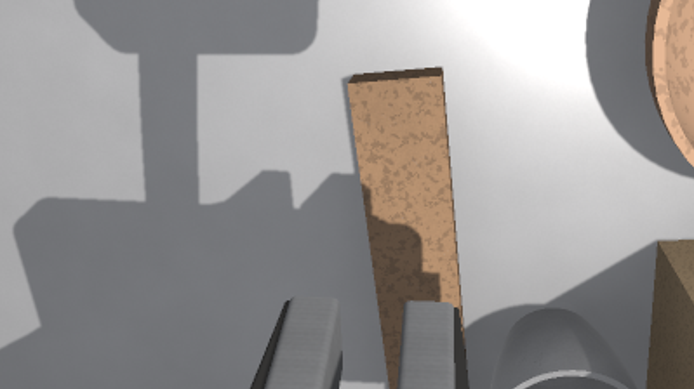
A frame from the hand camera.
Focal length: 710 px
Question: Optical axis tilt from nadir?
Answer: about 23°

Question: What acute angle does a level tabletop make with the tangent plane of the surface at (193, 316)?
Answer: about 0°

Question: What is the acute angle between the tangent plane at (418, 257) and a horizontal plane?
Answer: about 0°

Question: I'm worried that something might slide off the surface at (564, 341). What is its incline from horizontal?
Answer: about 83°

